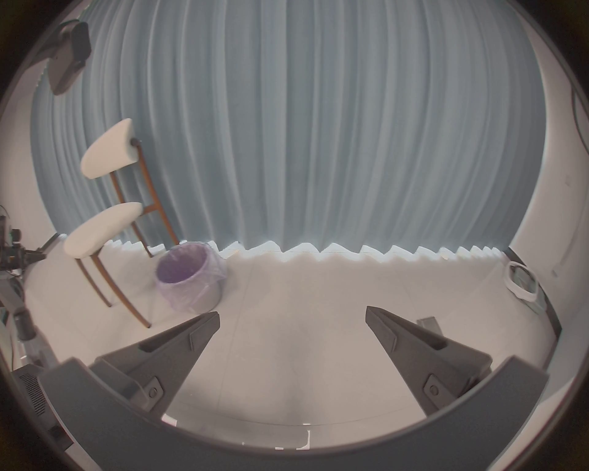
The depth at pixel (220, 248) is 34.0 in.
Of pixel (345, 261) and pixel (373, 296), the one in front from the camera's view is pixel (373, 296).
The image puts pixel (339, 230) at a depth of 32.1 in.
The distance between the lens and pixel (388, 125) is 18.7 in.
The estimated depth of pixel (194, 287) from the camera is 18.2 in.
